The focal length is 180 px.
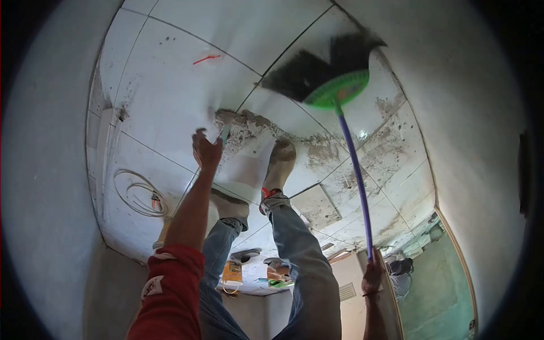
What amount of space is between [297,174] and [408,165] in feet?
2.356

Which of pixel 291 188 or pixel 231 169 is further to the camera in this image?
pixel 291 188

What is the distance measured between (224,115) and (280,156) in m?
0.253

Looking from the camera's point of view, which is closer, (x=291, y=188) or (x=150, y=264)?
(x=150, y=264)

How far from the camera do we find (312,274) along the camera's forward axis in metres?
0.340

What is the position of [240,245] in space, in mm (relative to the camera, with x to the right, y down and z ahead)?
(-191, 510, 1187)

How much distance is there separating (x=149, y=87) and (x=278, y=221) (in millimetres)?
666

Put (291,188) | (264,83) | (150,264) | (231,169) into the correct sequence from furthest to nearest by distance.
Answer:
1. (291,188)
2. (231,169)
3. (264,83)
4. (150,264)

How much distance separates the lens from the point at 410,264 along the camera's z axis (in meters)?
1.618

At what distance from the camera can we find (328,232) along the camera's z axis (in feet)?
3.726

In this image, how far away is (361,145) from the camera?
0.694 m

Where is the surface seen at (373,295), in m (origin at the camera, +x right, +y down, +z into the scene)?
(0.333, 0.377, 0.368)

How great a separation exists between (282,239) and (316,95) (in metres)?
0.439

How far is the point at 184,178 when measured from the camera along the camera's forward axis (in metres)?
0.767

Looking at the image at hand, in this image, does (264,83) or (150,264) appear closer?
(150,264)

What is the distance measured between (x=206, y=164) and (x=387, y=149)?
819 mm

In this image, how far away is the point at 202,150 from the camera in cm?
49.6

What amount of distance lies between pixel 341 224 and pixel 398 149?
2.042ft

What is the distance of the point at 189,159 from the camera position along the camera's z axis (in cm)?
70.0

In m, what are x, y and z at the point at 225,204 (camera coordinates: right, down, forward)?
(-0.198, 0.143, 0.819)

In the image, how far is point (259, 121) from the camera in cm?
60.7

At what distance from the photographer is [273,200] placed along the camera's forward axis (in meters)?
0.608

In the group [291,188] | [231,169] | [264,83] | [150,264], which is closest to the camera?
[150,264]
